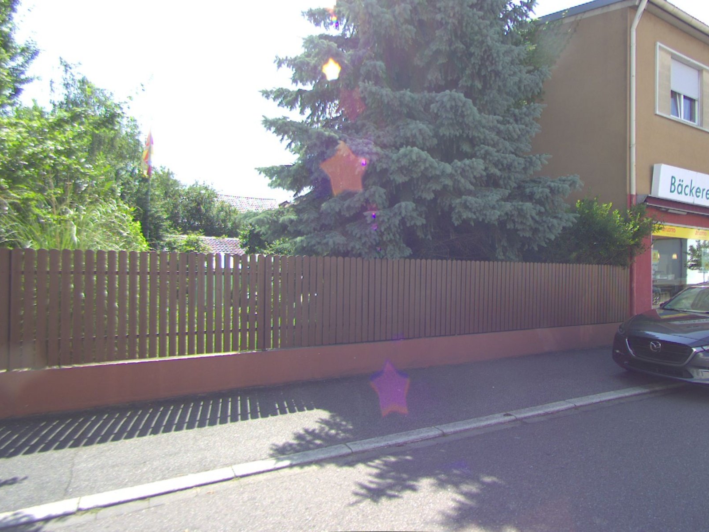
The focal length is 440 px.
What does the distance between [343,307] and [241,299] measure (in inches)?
55.9

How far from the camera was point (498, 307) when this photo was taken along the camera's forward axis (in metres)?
7.71

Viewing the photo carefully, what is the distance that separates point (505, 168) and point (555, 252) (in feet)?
10.3

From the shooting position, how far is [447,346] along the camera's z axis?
7172 millimetres

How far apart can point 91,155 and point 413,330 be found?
20.5 feet

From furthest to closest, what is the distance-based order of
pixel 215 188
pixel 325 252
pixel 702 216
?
pixel 215 188 > pixel 702 216 > pixel 325 252

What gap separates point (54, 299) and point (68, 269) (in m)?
0.33

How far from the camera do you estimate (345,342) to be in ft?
20.8

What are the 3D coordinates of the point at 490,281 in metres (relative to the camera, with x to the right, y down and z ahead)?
(2.42, 0.26, 7.58)

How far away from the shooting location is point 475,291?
7440 mm

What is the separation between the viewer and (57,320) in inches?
192

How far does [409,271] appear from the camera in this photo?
687cm

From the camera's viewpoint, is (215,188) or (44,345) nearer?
(44,345)

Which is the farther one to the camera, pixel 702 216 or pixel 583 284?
pixel 702 216

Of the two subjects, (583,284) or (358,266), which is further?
(583,284)

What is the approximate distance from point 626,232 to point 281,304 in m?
6.32

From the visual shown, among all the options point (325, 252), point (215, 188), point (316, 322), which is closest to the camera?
point (316, 322)

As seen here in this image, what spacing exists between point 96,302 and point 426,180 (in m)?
4.25

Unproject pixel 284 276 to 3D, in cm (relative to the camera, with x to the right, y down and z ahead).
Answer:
(-92, 14, 594)

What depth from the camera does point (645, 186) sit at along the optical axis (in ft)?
32.5

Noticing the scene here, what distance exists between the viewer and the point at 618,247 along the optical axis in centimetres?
920

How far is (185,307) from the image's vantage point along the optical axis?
5450 millimetres

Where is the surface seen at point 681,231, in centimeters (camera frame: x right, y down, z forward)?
(842, -86, 1067)
